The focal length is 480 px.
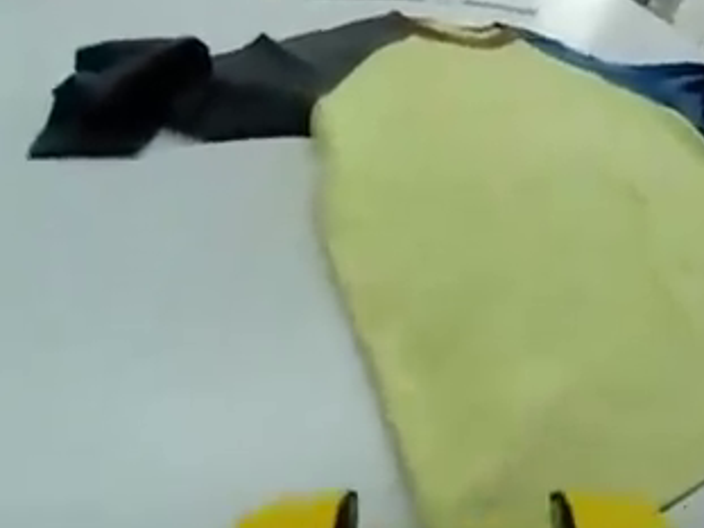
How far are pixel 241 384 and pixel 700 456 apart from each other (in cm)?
19.2

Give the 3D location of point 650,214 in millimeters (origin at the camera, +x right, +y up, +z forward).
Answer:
(187, 35, 260)

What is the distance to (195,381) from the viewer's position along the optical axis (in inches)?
6.65

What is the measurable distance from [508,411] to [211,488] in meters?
0.11

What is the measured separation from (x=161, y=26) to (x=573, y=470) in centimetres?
47.1

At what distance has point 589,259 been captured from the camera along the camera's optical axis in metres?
0.23

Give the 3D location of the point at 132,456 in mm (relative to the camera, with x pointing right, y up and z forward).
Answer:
(-81, -65, 147)

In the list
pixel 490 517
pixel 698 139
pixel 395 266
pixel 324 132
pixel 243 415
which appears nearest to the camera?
pixel 490 517

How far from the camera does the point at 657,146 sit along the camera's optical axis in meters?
0.32

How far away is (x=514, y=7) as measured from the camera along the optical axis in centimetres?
52.4

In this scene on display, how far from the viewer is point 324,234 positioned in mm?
223

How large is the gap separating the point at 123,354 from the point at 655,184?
0.33m

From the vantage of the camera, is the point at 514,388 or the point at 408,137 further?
the point at 408,137

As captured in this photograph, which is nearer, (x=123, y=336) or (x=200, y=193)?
(x=123, y=336)

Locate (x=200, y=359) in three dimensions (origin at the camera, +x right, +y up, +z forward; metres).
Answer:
(-0.059, -0.035, 0.175)

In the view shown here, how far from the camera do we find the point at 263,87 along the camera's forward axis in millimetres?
286

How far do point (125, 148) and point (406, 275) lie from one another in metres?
0.18

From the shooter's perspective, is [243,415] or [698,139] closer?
[243,415]

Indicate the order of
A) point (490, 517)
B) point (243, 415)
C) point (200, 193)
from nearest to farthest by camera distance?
point (490, 517), point (243, 415), point (200, 193)

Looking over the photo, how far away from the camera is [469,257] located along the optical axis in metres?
0.22

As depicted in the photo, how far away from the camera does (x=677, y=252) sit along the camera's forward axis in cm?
23.8

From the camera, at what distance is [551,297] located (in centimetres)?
20.6

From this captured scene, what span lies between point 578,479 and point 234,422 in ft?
0.41
